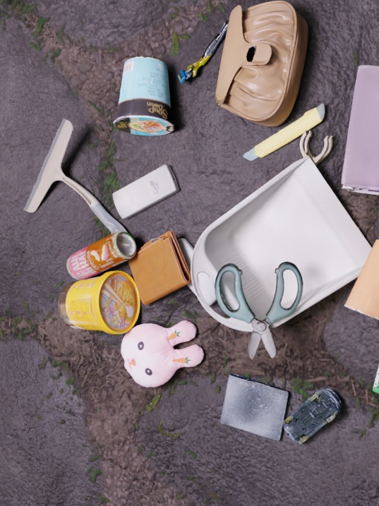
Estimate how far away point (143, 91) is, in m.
1.133
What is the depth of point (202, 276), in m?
1.196
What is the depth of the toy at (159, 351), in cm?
122.4
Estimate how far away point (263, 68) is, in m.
1.055
